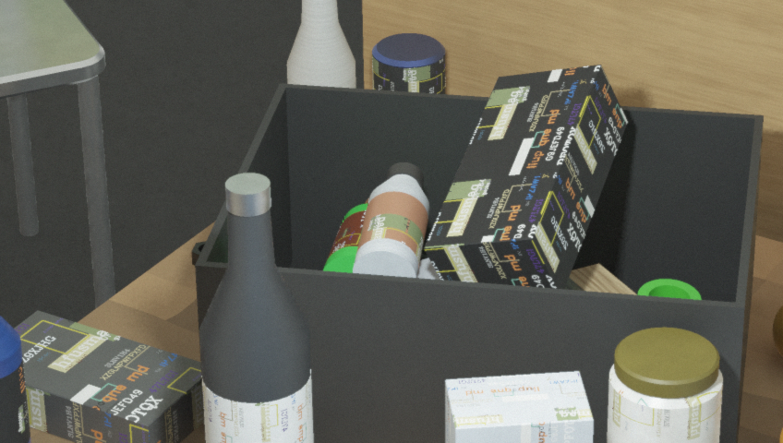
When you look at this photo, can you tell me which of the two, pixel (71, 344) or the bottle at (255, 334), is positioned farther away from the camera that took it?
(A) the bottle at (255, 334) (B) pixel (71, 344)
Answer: B
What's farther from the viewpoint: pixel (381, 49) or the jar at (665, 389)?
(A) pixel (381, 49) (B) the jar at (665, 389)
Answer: A
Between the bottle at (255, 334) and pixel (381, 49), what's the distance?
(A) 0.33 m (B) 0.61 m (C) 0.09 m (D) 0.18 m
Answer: B
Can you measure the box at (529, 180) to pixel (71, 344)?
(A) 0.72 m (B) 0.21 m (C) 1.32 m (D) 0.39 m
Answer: D
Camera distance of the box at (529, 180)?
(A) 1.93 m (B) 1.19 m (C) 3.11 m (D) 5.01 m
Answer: A
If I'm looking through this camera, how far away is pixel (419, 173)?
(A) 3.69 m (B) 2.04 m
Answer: B
